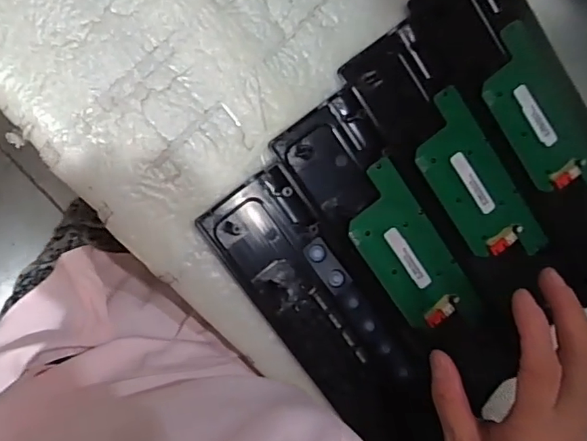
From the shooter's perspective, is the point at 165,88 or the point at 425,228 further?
the point at 425,228

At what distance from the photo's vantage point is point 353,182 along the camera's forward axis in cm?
36.7

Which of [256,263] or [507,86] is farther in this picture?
[507,86]

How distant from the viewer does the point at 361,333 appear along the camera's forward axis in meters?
0.374

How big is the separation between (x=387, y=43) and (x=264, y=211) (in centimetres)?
14.2

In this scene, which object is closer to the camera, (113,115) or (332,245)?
(113,115)

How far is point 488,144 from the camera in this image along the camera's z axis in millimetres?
387

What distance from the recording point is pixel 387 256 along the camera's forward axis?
373 millimetres

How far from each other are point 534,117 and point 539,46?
4.9 centimetres

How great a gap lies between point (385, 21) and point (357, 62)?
34 millimetres

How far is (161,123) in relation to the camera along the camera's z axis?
0.339 metres

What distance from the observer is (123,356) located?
1.076ft

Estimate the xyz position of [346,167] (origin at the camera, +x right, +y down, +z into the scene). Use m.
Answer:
(0.036, -0.036, 0.366)

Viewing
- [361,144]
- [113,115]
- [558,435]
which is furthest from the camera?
[361,144]

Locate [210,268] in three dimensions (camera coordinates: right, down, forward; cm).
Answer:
(-5.6, 3.2, 35.0)

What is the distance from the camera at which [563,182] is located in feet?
1.308

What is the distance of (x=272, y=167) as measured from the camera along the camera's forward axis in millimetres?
345

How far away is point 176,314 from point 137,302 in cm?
3.2

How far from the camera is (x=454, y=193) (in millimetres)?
384

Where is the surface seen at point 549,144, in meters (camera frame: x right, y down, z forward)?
(0.185, -0.055, 0.398)

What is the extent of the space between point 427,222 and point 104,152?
22.6cm

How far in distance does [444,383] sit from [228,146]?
201 millimetres

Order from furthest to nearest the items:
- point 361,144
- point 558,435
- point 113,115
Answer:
point 361,144, point 113,115, point 558,435
